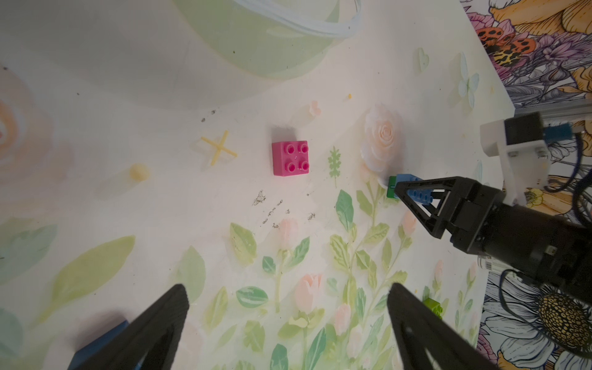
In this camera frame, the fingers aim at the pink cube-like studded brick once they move up.
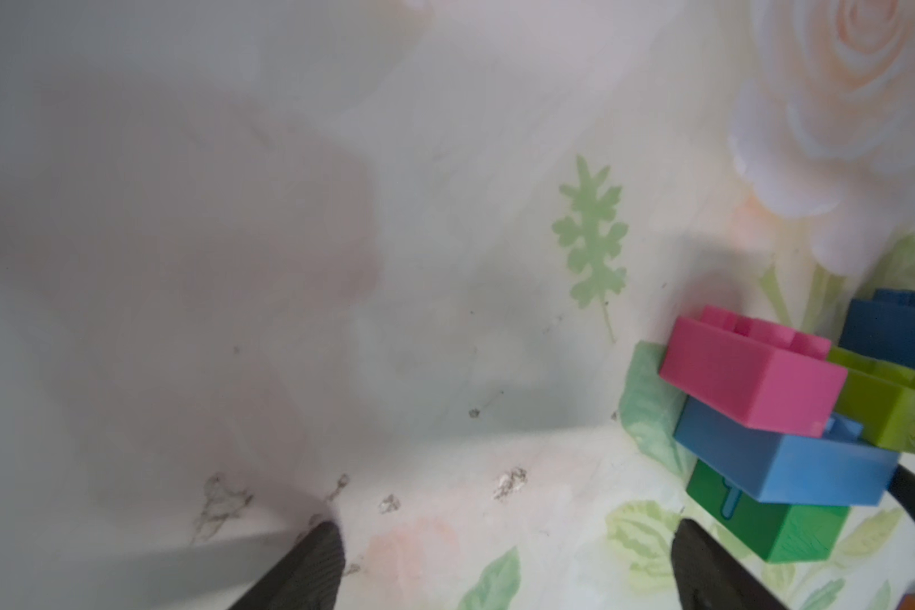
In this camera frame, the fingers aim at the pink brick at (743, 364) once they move up.
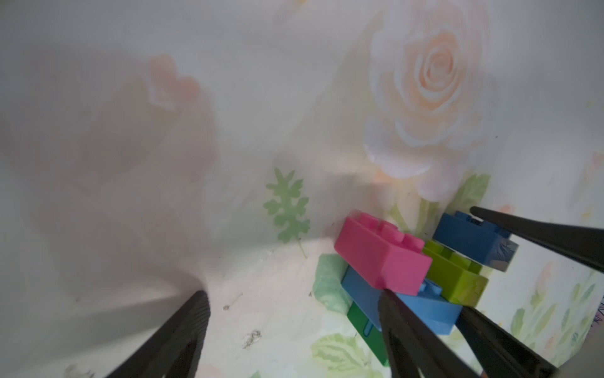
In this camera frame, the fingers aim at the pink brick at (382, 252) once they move up.
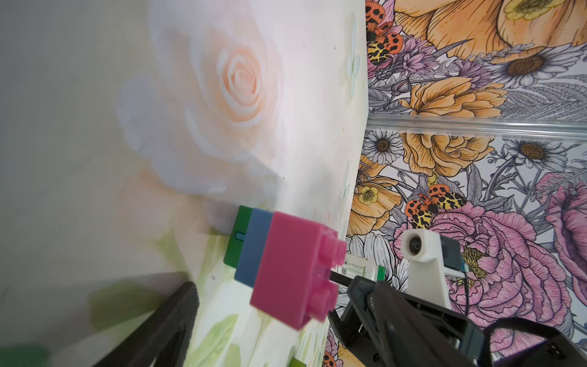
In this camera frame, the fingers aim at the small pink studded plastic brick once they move up.
